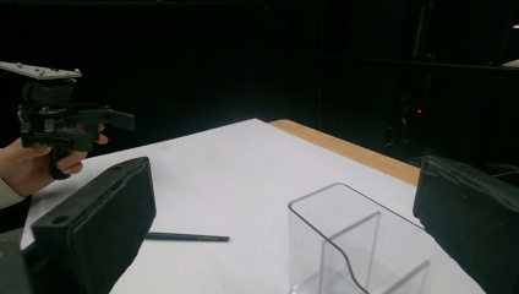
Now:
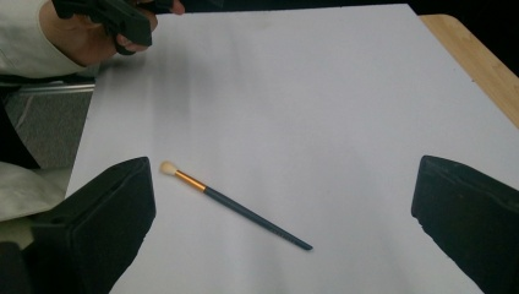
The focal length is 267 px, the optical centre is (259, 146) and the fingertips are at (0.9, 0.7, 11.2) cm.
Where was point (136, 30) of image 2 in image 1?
[82, 142]
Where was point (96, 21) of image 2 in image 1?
[49, 145]
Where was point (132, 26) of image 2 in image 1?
[79, 140]
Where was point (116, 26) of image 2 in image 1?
[68, 142]
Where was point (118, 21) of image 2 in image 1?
[68, 139]
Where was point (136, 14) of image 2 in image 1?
[81, 133]
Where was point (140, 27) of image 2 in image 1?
[85, 139]
